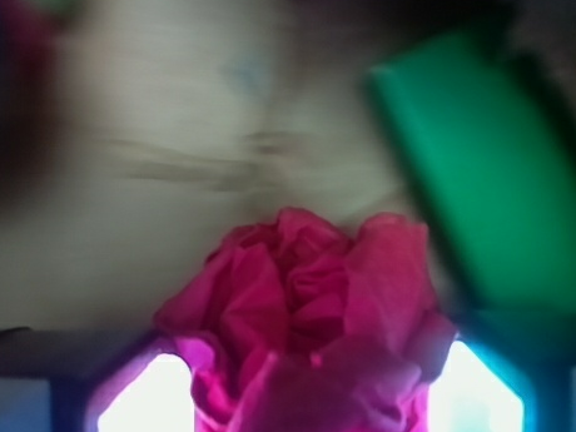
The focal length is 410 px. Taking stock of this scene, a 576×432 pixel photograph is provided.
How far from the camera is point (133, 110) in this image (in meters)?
0.087

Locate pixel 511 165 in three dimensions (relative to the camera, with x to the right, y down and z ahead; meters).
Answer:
(0.050, -0.011, 0.091)

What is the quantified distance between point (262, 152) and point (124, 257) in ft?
0.125

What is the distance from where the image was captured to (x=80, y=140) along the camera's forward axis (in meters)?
0.087

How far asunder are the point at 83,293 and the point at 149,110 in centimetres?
4.3

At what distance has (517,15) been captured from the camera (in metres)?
0.091

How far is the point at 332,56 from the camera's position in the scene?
9.2 centimetres

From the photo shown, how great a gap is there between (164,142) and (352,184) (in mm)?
43

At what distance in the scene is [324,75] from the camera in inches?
3.63

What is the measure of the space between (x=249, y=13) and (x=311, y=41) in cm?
1.5

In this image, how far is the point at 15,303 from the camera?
0.089 m

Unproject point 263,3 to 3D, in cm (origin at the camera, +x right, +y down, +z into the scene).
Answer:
(-0.5, -4.7, 9.0)

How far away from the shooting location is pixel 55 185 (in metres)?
0.087

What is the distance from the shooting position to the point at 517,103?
3.58 inches

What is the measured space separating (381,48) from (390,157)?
0.025 meters

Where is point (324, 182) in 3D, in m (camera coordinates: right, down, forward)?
(0.008, -0.008, 0.095)

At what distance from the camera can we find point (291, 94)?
0.300ft

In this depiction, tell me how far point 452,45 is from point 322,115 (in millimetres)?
33
